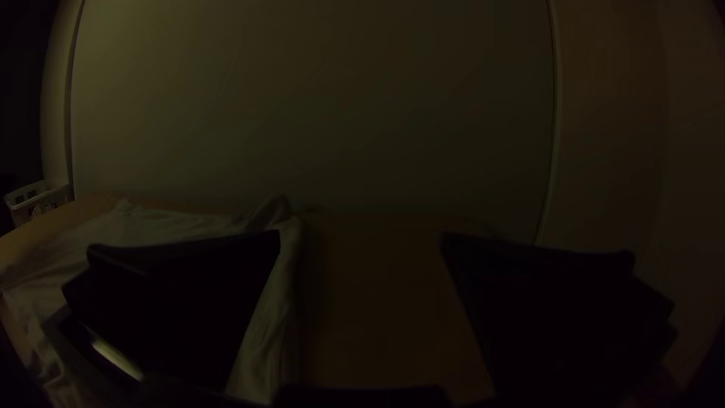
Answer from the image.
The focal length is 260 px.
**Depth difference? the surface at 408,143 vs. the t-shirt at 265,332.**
13.6 in

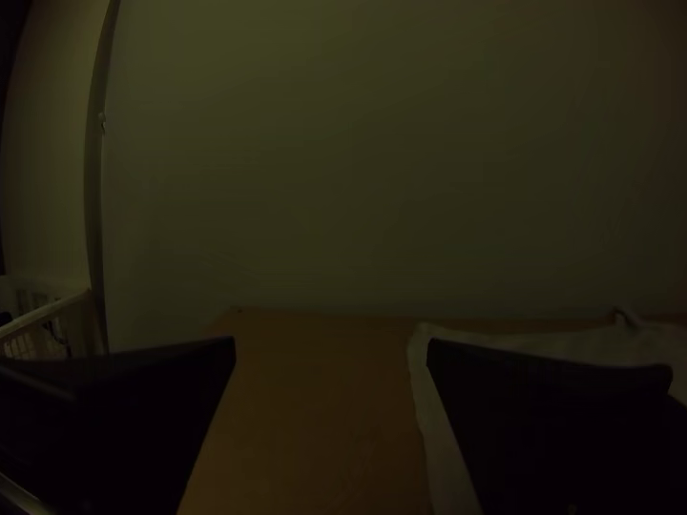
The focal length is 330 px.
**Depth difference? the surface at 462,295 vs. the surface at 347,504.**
15.4 in

